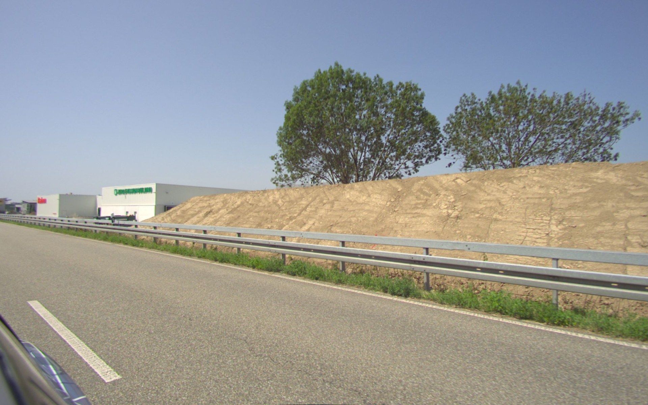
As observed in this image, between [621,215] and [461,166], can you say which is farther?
[461,166]

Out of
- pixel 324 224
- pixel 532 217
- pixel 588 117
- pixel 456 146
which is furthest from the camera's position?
pixel 456 146

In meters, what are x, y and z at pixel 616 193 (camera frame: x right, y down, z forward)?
(6.63, -0.16, 7.51)

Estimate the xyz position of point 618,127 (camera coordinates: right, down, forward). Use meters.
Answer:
(16.55, -3.95, 18.58)

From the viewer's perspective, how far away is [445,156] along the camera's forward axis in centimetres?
2240

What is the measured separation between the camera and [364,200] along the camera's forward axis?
1198cm

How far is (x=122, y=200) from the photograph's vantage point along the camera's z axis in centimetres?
7226

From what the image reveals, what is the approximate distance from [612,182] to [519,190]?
1.89 m

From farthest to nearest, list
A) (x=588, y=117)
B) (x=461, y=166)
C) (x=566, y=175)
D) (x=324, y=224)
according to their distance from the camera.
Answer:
(x=461, y=166)
(x=588, y=117)
(x=324, y=224)
(x=566, y=175)

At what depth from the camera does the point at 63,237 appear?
1892cm

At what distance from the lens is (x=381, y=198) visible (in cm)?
1163

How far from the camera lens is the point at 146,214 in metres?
65.6

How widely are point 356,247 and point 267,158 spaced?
15933 millimetres

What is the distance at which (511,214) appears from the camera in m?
8.31

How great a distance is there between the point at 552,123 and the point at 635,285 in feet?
57.7

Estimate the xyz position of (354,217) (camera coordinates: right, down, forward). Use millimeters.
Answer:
(1168, 536, 11171)

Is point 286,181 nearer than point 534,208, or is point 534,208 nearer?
point 534,208

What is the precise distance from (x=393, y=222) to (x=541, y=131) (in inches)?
561

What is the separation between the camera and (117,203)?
73.8 m

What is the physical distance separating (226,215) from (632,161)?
1483 centimetres

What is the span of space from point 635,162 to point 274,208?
38.4 ft

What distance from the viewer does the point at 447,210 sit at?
9.42 meters

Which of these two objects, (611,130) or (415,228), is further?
(611,130)
